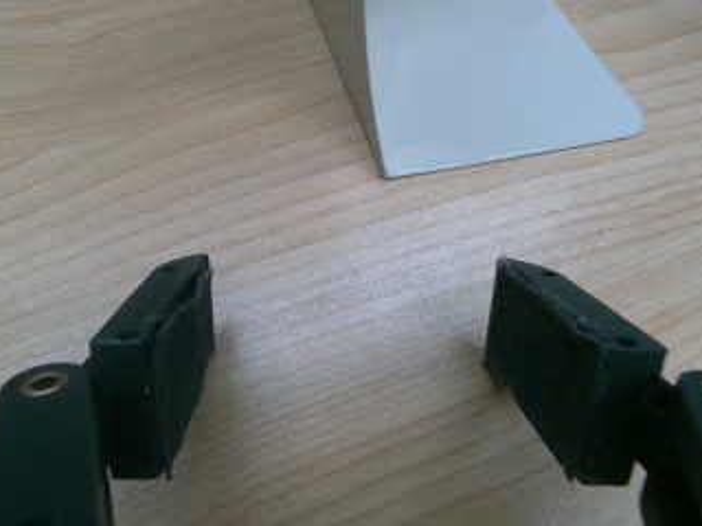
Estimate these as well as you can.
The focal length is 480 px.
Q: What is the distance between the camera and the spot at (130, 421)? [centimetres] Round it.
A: It's about 6 centimetres away.
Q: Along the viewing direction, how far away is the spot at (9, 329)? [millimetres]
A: It's about 102 millimetres away.
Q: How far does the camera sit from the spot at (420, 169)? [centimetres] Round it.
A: Roughly 14 centimetres.
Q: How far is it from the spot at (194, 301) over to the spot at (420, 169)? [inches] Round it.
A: I get 3 inches.
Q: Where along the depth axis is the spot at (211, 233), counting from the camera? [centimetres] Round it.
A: I'd estimate 12 centimetres.
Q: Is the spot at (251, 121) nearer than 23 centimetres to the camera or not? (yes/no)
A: Yes
